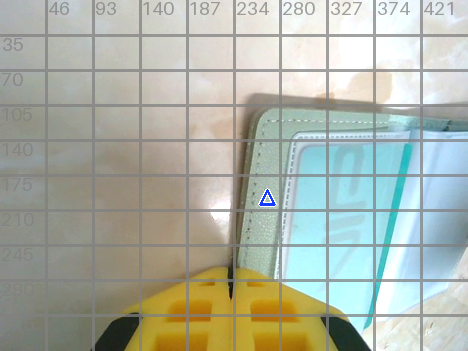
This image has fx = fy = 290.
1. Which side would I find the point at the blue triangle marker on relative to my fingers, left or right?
Right
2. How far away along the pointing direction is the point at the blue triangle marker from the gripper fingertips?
0.6 cm
